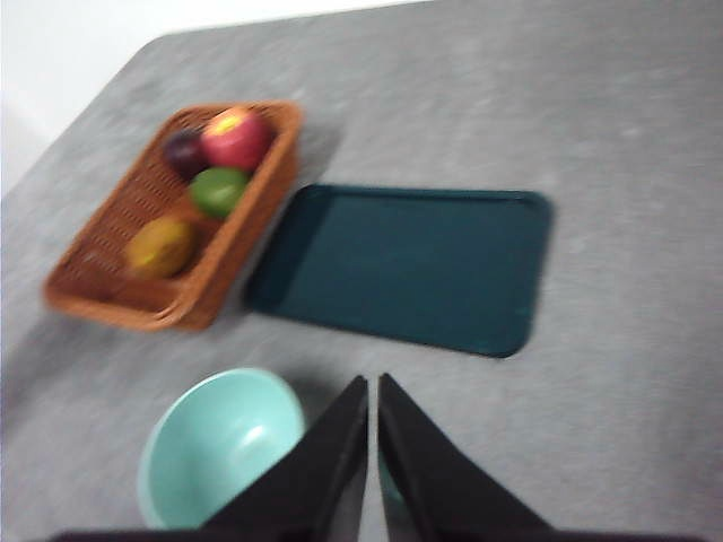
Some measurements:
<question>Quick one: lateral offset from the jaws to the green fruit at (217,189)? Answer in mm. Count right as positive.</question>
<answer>-154</answer>
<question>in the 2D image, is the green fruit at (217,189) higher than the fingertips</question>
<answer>yes</answer>
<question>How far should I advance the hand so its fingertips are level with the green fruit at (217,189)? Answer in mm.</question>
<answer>403</answer>
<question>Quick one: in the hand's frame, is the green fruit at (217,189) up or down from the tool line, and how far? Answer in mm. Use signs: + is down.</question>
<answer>38</answer>
